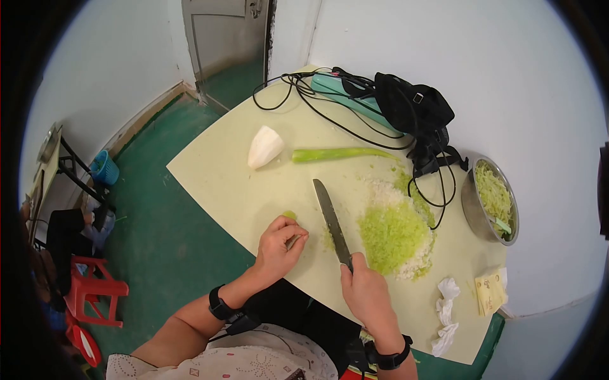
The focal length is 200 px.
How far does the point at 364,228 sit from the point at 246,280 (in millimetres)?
240

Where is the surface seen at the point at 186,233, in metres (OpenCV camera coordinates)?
(-0.756, 0.241, 0.927)

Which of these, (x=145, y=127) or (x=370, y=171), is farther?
(x=145, y=127)

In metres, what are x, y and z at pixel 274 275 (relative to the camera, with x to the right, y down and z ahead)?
(-0.066, 0.129, 0.276)

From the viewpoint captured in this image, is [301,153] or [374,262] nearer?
[374,262]

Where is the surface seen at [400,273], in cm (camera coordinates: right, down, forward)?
(17.0, 16.7, 34.5)

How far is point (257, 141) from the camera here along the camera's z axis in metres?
0.366

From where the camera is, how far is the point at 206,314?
24.3cm

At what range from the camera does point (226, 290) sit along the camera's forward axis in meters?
0.267

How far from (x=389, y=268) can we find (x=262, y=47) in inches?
34.52

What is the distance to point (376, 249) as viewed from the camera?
35.5cm

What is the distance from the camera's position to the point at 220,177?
0.371 metres

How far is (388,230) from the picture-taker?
1.183 feet

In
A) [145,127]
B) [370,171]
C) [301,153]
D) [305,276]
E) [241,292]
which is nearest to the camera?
[241,292]

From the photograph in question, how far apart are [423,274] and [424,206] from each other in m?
0.161

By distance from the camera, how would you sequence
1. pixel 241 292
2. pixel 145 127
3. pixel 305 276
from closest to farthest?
pixel 241 292 → pixel 305 276 → pixel 145 127

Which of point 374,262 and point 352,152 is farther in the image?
point 352,152

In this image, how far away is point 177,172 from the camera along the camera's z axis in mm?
354

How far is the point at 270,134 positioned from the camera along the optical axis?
36.1cm

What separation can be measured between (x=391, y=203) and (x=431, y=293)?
237 millimetres

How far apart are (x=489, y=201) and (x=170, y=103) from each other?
7.210ft

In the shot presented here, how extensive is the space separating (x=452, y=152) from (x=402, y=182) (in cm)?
28.0

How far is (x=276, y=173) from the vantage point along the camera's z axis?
398mm
